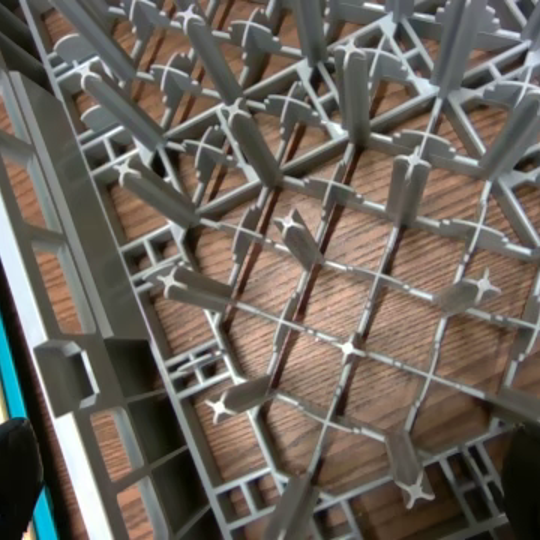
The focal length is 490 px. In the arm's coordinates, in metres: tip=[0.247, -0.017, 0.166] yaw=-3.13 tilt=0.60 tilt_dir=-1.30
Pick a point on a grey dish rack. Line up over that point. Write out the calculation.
Grey dish rack: at (395, 225)
Where the gripper would land: (325, 378)
Gap right in the picture ≈ 0.039 m
Gap up in the picture ≈ 0.080 m
Picture right, in the arm's axes = (cos(yaw), sin(yaw)) = (cos(-3.13), sin(-3.13)) = (-1.000, -0.012)
Picture up, in the arm's axes = (-sin(yaw), cos(yaw)) = (0.012, -1.000)
Move = gap right × picture right + gap up × picture up = 0.039 × (-1.000, -0.012) + 0.080 × (0.012, -1.000) = (-0.038, -0.080) m
Goal = tip + move = (0.247, -0.017) + (-0.038, -0.080) = (0.209, -0.097) m
Length of the move = √((-0.038)² + (-0.080)²) = 0.089 m
Lined up before moving (within 0.02 m)? 0.089 ≥ 0.02, so no
